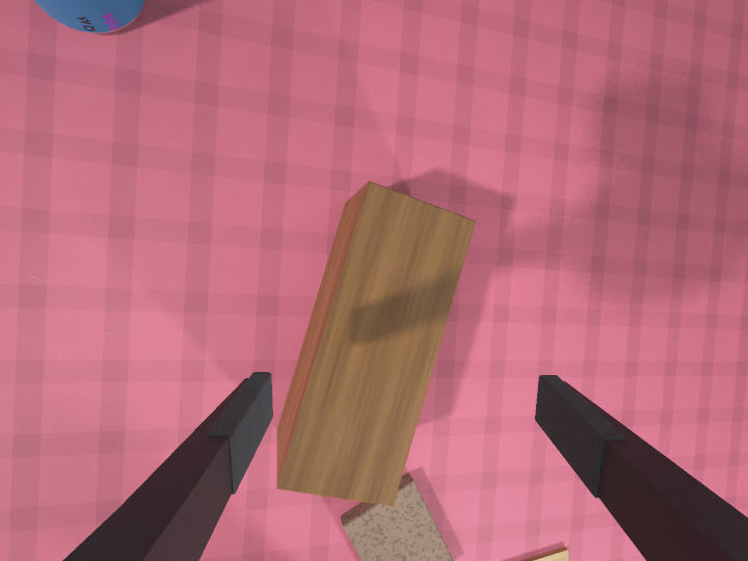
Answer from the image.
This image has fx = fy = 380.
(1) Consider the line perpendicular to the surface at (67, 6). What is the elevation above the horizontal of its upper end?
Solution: 0°
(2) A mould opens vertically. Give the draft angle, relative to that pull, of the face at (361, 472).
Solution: 90°
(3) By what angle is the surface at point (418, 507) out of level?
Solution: 0°
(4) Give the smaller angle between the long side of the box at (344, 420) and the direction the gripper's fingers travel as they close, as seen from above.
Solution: 74°
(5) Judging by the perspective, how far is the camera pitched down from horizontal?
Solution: 76°
